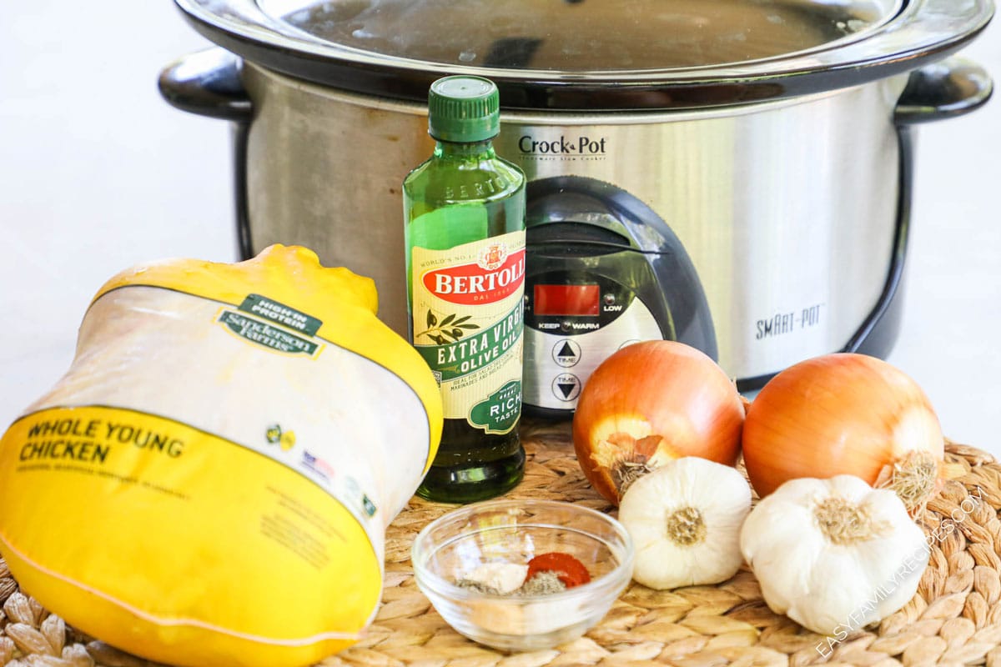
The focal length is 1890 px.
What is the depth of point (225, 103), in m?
1.053
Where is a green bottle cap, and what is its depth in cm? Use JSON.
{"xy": [464, 109], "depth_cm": 84.2}
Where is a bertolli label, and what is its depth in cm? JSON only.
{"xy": [472, 327], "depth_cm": 88.4}
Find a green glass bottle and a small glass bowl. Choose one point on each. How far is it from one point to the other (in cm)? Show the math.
Green glass bottle: pixel (470, 289), depth ≈ 87.4 cm
Small glass bowl: pixel (520, 546), depth ≈ 87.0 cm
Offset in the image plane ≈ 12.1 cm
Depth offset = 87.4 - 87.0 = 0.4 cm
Straight-line distance = sqrt(offset in the image plane^2 + depth offset^2) = sqrt(12.1^2 + 0.4^2) = 12.1 cm
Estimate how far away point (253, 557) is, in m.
0.754
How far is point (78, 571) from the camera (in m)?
0.755
